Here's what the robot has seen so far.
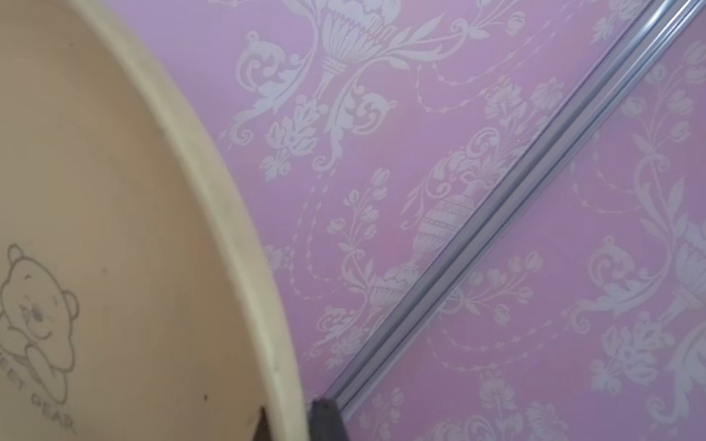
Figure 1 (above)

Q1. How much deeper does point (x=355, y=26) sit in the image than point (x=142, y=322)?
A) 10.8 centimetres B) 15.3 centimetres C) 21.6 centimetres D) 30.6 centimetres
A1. D

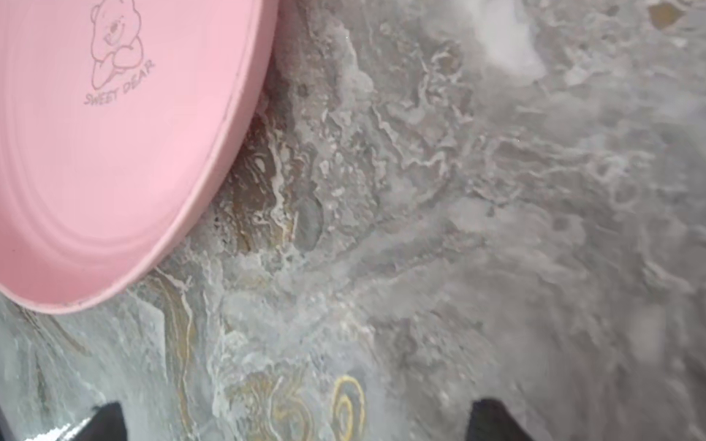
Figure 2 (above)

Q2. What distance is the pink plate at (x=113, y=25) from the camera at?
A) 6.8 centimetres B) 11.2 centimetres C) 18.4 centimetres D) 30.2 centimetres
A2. C

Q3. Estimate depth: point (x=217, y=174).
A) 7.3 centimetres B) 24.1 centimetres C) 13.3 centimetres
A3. C

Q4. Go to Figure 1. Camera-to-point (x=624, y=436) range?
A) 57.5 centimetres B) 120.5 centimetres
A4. A

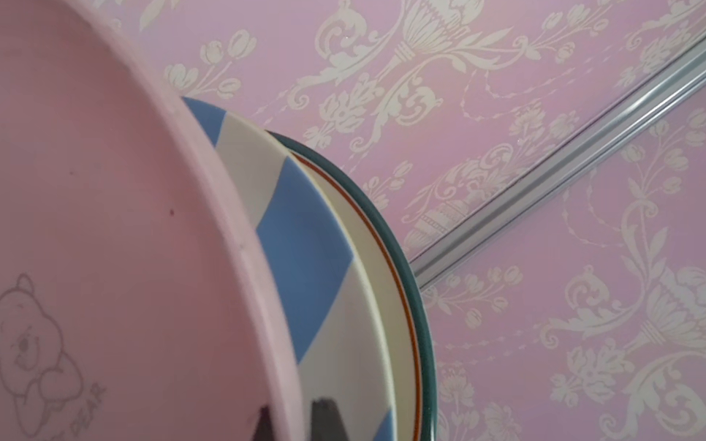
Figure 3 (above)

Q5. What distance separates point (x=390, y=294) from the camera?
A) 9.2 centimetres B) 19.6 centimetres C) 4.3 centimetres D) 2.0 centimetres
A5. B

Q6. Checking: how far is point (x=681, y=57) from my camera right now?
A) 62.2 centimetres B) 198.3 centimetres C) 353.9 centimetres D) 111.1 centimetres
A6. A

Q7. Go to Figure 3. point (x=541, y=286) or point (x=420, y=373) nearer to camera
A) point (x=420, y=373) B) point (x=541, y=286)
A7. A

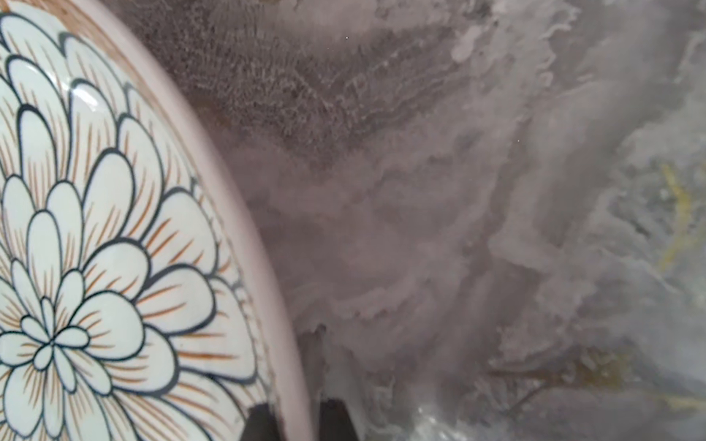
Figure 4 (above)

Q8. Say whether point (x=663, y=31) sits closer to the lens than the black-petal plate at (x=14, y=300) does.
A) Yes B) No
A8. A

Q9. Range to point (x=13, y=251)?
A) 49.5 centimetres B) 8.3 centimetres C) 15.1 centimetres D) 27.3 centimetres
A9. C

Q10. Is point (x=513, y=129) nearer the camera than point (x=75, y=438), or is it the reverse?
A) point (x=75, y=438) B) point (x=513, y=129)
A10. B

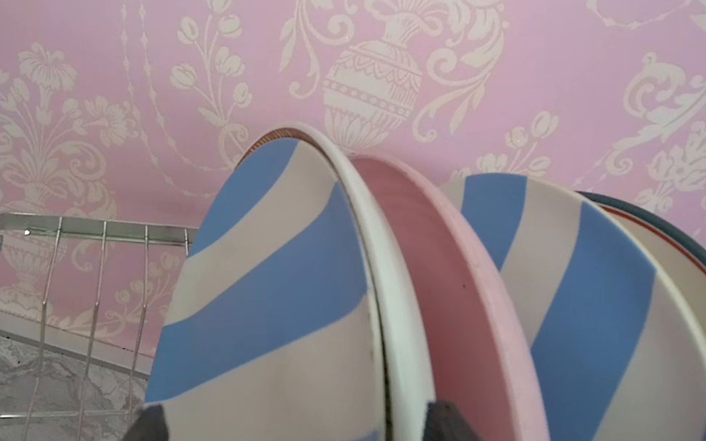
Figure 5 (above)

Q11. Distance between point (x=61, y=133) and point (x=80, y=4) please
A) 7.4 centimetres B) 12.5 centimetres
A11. B

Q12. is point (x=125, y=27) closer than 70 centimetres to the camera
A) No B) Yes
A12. B

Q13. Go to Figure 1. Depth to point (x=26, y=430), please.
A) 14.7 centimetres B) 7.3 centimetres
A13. A

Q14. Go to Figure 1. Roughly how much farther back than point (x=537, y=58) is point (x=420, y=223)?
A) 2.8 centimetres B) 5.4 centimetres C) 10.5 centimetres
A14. C

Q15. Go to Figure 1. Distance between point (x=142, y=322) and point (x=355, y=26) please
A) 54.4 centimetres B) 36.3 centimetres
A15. B

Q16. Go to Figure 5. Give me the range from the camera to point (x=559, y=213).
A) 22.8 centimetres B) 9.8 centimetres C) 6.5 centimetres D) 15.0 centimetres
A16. A

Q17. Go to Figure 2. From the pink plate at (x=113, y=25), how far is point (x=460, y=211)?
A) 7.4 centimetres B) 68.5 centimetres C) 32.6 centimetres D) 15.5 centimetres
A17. D

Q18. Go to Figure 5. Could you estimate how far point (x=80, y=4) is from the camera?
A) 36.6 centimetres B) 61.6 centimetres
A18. A

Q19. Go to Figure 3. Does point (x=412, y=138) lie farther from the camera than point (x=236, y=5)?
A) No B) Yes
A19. B

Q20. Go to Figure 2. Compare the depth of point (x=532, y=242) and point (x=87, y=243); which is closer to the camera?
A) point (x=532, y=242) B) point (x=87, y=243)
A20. A

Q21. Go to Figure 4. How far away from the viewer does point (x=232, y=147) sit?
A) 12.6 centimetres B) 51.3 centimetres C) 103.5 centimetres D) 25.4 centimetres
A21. A

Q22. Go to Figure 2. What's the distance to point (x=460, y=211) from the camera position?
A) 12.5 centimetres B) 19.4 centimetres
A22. A

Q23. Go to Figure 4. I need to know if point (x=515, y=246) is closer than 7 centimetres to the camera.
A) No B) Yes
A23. A

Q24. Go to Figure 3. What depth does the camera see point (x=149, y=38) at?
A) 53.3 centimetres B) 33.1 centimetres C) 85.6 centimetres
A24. B

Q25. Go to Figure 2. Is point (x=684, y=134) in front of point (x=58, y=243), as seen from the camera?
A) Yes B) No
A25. A

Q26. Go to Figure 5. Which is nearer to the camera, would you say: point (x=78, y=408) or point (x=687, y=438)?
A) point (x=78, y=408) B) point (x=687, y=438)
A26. B

